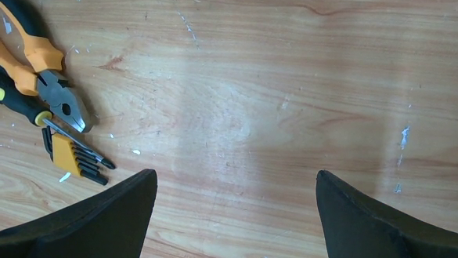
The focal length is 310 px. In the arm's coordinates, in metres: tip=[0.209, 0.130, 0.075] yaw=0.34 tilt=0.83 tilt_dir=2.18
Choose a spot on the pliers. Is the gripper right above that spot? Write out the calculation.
Pliers: at (42, 81)
Where the gripper would land: (265, 159)
Gap right in the picture ≈ -0.177 m
Gap up in the picture ≈ 0.057 m
Picture right, in the arm's axes = (cos(yaw), sin(yaw)) = (cos(0.34), sin(0.34)) = (0.943, 0.333)
Picture up, in the arm's axes = (-sin(yaw), cos(yaw)) = (-0.333, 0.943)
Move = gap right × picture right + gap up × picture up = -0.177 × (0.943, 0.333) + 0.057 × (-0.333, 0.943) = (-0.186, -0.005) m
Target = tip + move = (0.209, 0.130) + (-0.186, -0.005) = (0.023, 0.125) m
Length of the move = √((-0.186)² + (-0.005)²) = 0.186 m
Lined up (within 0.02 m)? 0.186 ≥ 0.02, so no
